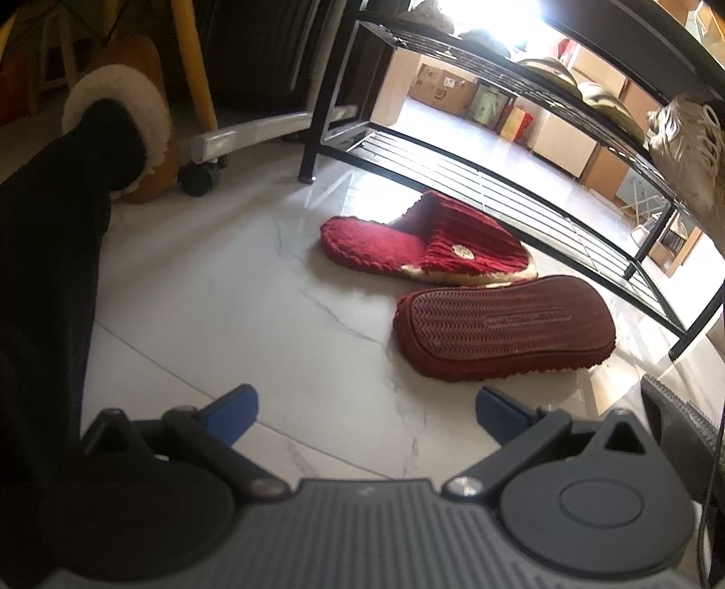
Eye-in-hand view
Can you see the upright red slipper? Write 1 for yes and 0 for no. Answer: 1
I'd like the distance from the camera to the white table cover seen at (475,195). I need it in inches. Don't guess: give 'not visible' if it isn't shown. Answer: not visible
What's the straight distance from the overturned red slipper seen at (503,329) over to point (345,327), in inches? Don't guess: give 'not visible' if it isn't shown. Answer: ~5.4 inches
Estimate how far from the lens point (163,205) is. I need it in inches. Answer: About 12.6 inches from the camera.
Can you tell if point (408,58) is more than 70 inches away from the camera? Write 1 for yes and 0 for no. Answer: 0
